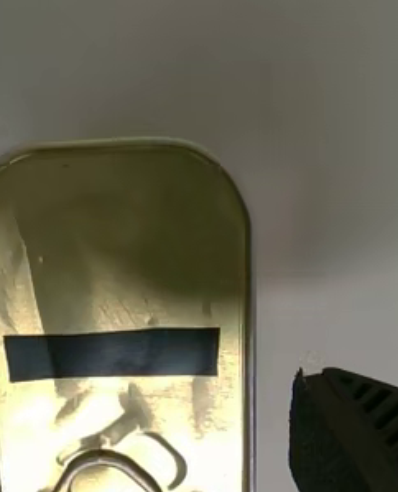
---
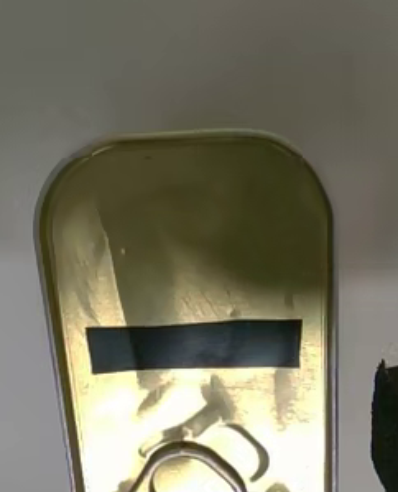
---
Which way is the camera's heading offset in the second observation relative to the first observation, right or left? Left.
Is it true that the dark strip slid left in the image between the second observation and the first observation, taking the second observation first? Yes.
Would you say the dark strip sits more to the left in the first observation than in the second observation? Yes.
